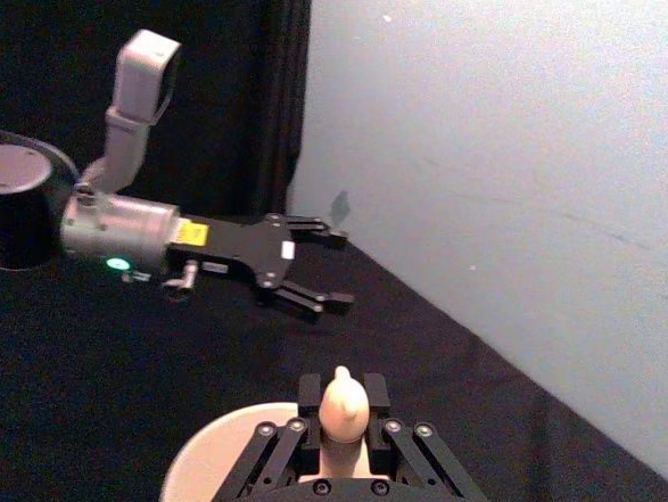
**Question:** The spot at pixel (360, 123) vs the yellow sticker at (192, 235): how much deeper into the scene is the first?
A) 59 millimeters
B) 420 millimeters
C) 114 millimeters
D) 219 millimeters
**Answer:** B)

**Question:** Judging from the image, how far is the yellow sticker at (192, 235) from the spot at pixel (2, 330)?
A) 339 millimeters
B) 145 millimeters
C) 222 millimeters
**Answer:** C)

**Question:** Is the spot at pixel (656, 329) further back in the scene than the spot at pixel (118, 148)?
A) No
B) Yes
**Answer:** B)

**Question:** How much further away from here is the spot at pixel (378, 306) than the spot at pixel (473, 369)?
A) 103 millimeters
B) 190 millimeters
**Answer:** A)

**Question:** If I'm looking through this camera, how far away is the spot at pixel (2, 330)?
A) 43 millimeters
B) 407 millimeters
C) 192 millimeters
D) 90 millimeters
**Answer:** B)

